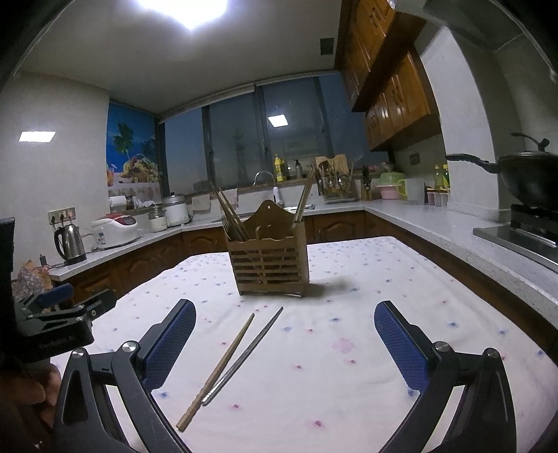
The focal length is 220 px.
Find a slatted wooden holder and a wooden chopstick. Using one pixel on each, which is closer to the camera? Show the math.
Slatted wooden holder: at (266, 265), depth ≈ 40.9 cm
Wooden chopstick: at (213, 376), depth ≈ 21.0 cm
Compare the depths: 21.0 < 40.9
Answer: wooden chopstick
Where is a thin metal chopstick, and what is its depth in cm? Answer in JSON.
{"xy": [210, 395], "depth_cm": 18.0}
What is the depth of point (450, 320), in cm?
22.0
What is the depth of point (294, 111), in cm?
199.5
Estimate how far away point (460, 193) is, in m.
0.67
